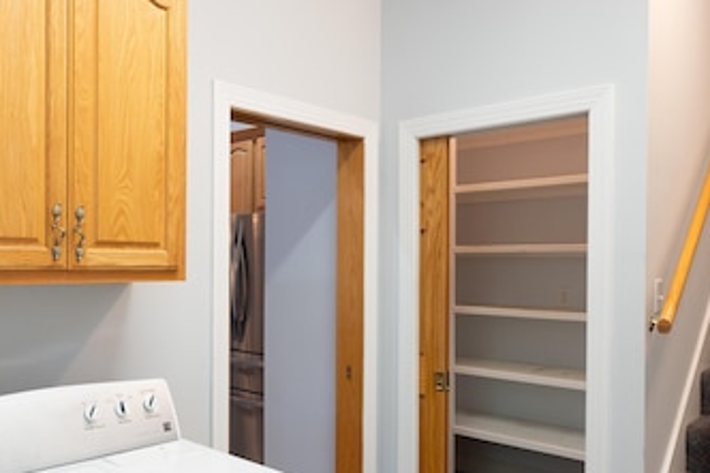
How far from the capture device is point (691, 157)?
2.90 metres

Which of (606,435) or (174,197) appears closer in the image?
(174,197)

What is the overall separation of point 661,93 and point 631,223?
518 millimetres

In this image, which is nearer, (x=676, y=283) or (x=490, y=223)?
(x=676, y=283)

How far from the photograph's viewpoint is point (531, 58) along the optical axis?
2782mm

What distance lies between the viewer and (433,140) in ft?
10.3

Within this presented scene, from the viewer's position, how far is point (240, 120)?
8.88 feet

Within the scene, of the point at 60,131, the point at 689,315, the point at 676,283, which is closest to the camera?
the point at 60,131

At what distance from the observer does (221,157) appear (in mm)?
2480

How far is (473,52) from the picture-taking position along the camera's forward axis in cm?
296

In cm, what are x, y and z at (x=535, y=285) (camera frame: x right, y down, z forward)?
(115, 32, 429)

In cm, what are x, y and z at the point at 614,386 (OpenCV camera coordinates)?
(96, 56, 250)

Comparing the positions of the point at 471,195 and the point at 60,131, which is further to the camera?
the point at 471,195

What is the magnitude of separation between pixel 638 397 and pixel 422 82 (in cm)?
163

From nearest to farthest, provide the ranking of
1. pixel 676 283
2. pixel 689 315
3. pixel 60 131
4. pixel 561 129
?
1. pixel 60 131
2. pixel 676 283
3. pixel 689 315
4. pixel 561 129

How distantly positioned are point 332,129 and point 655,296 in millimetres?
1483

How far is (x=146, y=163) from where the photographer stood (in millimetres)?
1833

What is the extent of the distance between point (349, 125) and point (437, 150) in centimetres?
42

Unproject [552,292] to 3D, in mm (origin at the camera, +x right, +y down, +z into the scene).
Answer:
(1233, 354, 4218)

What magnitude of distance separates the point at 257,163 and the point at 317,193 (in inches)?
27.8

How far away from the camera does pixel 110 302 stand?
2.12m

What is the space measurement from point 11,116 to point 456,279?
342cm

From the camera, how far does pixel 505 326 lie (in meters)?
4.36
